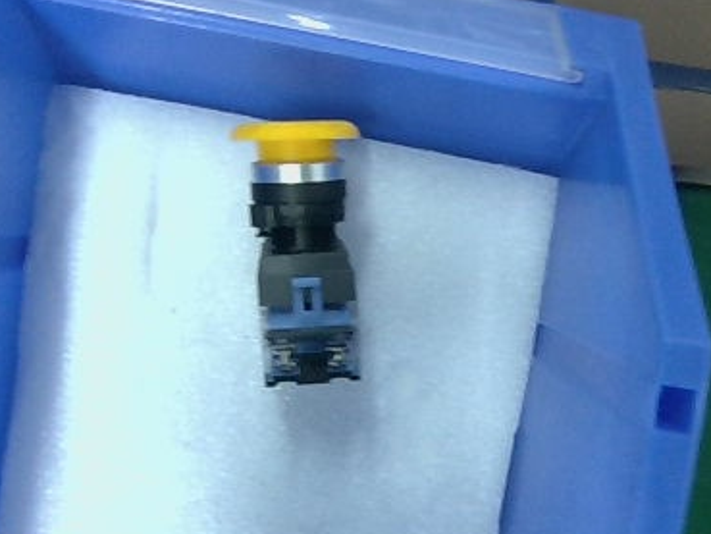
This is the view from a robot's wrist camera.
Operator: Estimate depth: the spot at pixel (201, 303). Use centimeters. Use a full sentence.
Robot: From the viewpoint of this photo, the spot at pixel (201, 303) is 30.1 centimeters away.
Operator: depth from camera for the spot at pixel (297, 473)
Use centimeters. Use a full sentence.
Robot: The z-distance from the camera to the spot at pixel (297, 473) is 30.4 centimeters.
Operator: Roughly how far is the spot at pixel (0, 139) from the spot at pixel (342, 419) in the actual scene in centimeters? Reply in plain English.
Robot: Straight-line distance, the spot at pixel (0, 139) to the spot at pixel (342, 419): 13.9 centimeters.
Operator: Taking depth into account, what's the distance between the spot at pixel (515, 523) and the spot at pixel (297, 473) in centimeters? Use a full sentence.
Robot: Measured point to point, the spot at pixel (515, 523) and the spot at pixel (297, 473) are 7.4 centimeters apart.
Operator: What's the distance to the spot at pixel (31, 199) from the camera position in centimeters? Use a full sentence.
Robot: The z-distance from the camera to the spot at pixel (31, 199) is 29.9 centimeters.
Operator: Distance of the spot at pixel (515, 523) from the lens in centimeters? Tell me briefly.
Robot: The depth of the spot at pixel (515, 523) is 28.9 centimeters.
